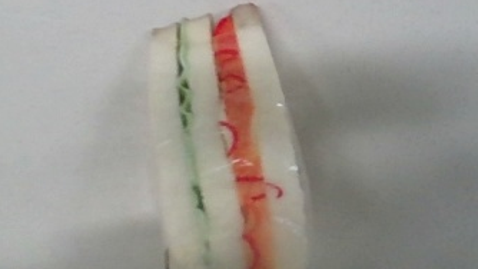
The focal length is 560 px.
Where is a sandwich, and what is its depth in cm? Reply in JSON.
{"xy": [229, 235], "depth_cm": 18.2}
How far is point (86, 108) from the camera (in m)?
0.250
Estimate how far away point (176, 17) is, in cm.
24.1
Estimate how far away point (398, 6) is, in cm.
24.0
